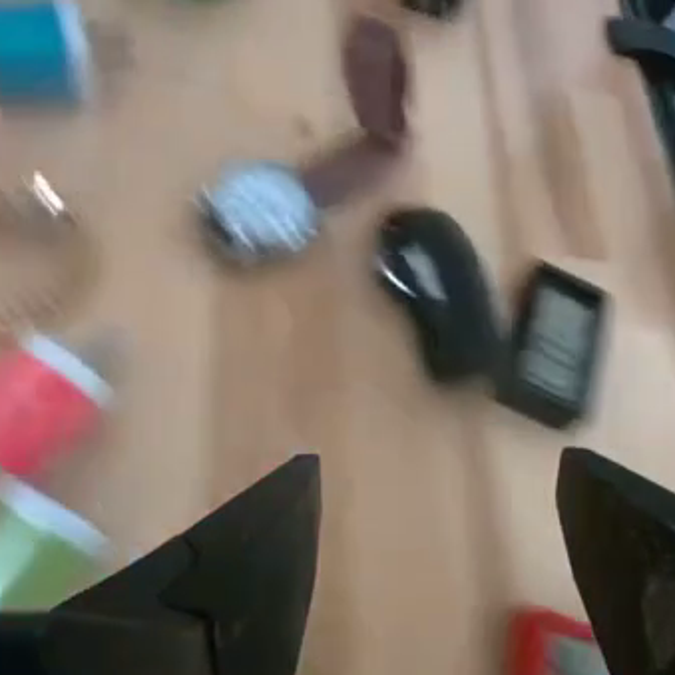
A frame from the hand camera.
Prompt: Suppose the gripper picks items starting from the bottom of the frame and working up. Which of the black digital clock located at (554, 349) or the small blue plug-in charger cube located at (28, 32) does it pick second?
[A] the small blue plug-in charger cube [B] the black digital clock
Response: [A]

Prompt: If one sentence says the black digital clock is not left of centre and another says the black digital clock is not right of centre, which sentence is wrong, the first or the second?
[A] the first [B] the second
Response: [B]

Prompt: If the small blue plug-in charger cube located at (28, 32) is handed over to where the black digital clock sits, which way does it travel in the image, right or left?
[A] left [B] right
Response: [B]

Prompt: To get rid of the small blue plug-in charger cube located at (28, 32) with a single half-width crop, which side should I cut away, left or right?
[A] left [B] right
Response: [A]

